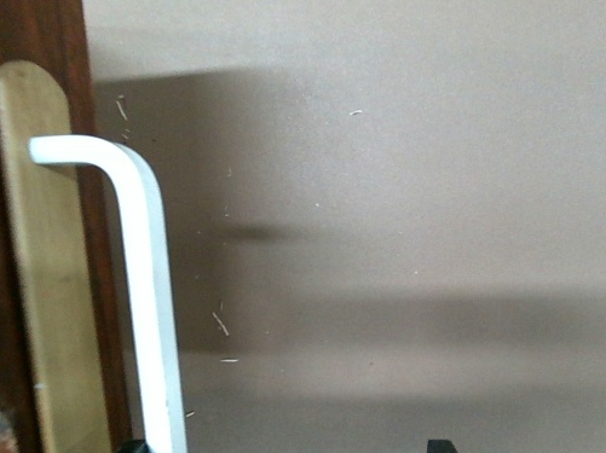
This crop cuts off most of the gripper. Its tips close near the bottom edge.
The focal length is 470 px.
Left or right of the gripper: the handle at column 153, row 318? Left
image from the wrist: is it up or down to get on the handle at column 153, row 318 Up
